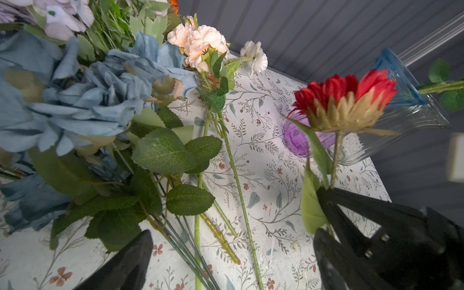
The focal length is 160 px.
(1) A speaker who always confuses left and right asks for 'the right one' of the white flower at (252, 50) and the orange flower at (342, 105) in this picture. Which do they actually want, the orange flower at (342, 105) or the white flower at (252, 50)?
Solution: the white flower
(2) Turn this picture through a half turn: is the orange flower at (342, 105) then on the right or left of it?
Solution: left
